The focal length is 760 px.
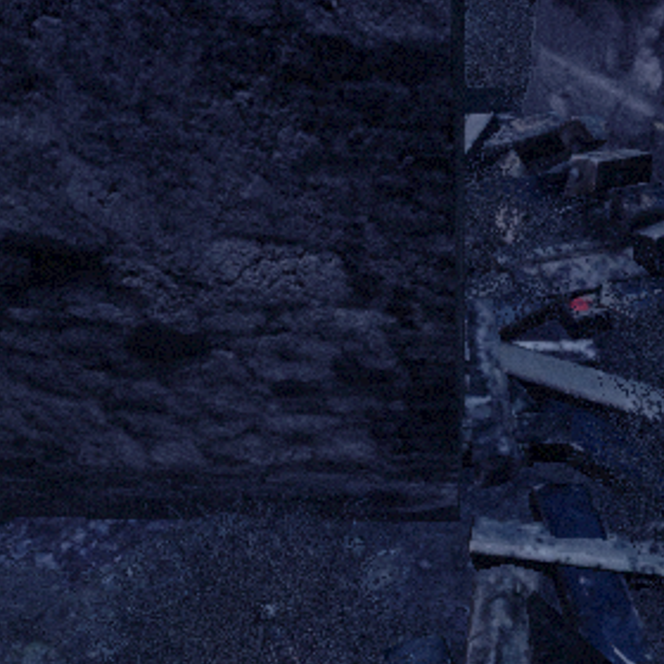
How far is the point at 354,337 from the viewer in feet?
7.79

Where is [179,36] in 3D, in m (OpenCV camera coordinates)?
(-0.31, -0.65, 1.83)

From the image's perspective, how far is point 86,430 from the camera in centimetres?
285

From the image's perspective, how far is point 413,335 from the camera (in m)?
2.34

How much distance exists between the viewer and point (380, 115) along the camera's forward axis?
1878 millimetres

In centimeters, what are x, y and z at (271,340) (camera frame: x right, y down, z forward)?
(-16, 3, 242)

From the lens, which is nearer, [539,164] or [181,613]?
[181,613]

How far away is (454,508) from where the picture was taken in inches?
115

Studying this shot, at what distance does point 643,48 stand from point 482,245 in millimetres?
1485

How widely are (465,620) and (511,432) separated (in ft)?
2.62

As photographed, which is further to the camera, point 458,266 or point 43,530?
point 43,530

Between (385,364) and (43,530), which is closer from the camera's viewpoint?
(385,364)

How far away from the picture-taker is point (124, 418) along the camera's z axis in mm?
2774

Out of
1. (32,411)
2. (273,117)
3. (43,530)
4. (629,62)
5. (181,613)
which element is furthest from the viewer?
(629,62)

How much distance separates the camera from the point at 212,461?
288 centimetres

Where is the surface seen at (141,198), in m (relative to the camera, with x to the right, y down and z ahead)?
(-0.46, -0.34, 2.14)

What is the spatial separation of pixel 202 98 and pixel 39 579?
1.99 metres

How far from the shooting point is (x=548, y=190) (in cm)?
427

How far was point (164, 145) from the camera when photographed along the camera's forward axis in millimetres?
2027

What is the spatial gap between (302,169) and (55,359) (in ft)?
3.59

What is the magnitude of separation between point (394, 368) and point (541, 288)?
1.64 metres

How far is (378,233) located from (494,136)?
8.61 ft

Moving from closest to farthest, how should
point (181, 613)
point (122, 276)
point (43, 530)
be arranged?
point (122, 276) → point (181, 613) → point (43, 530)
